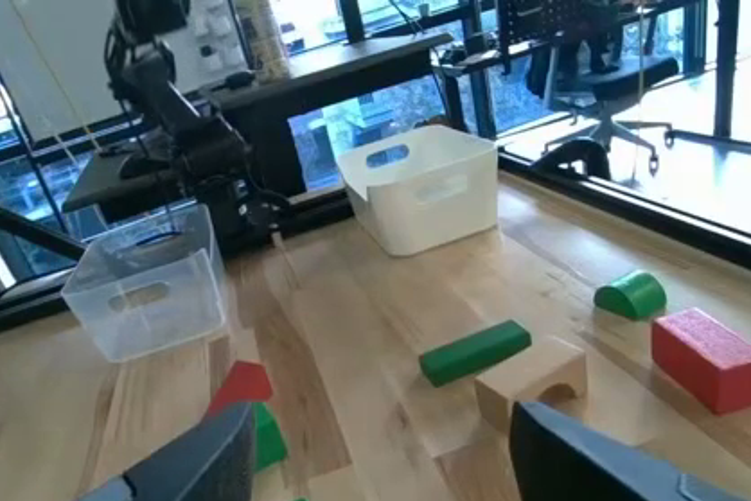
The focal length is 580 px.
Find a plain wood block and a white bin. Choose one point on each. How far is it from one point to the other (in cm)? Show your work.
Plain wood block: at (548, 367), depth ≈ 34.0 cm
White bin: at (421, 176), depth ≈ 56.4 cm
Difference across the image ≈ 17.3 cm
Depth difference = 56.4 − 34.0 = 22.4 cm
Distance = √(difference across the image² + depth difference²) = √(17.3² + 22.4²) = 28.3 cm
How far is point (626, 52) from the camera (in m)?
3.037
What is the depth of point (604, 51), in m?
2.981
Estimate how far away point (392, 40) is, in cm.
126.2
